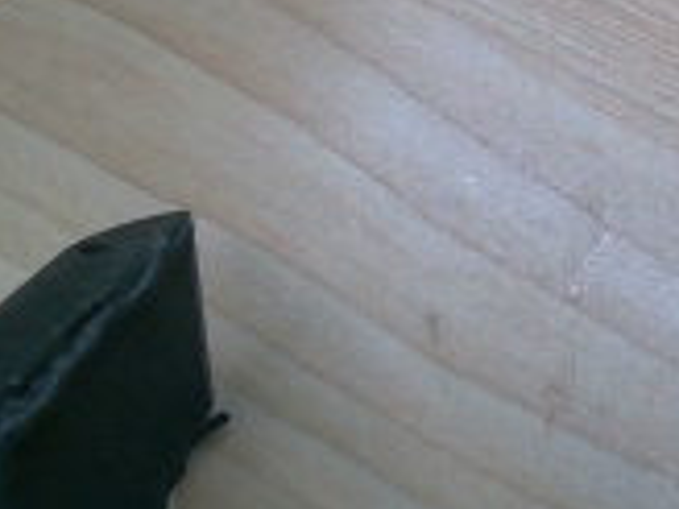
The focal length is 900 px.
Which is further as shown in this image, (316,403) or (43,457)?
(316,403)

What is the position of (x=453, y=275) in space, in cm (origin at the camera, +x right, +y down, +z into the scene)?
(1.4, 0.2, 10.6)

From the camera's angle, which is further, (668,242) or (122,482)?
(668,242)

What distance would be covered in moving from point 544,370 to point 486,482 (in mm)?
14

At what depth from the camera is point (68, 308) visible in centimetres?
7.2

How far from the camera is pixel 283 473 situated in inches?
3.96

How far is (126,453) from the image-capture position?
0.075 m

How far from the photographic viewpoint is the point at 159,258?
3.16 inches

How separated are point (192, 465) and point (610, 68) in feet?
0.232

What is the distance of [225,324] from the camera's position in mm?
109

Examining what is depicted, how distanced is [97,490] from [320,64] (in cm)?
6.8

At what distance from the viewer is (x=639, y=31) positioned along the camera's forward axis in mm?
117

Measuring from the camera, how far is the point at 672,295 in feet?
0.331

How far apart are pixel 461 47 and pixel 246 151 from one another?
1.24 inches

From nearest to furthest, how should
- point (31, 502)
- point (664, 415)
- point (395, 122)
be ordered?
point (31, 502)
point (664, 415)
point (395, 122)

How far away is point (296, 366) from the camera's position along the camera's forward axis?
10.5cm

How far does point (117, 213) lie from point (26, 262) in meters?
0.012

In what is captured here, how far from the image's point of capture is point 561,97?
0.375ft

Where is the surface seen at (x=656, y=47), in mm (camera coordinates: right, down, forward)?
(43, -28, 115)

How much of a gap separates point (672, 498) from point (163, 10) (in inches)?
3.64

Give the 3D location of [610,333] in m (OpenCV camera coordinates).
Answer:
(0.031, 0.009, 0.100)

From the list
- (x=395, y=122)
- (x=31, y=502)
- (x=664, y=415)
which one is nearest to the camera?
(x=31, y=502)

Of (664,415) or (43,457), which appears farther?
(664,415)
